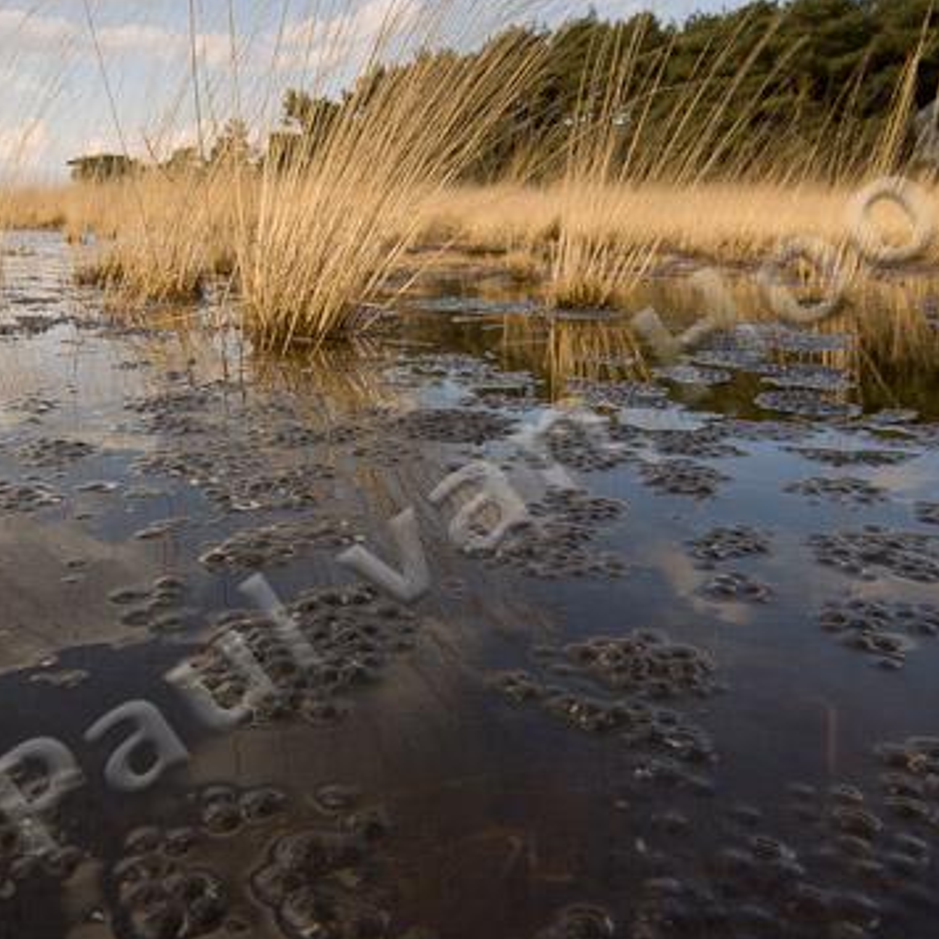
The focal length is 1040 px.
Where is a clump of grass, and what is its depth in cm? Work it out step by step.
Location: (636, 156)
Endpoints: (557, 307), (734, 30)
Apparent size = sqrt((734 - 557)^2 + (307 - 30)^2) = 329 px
Physical size: about 73.7 cm
Distance = focal length * physical size / apparent size = 1040 * 73.7 / 329 = 233.0 cm
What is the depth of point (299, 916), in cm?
43.5
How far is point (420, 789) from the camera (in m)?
0.509
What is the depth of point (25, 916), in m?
0.429
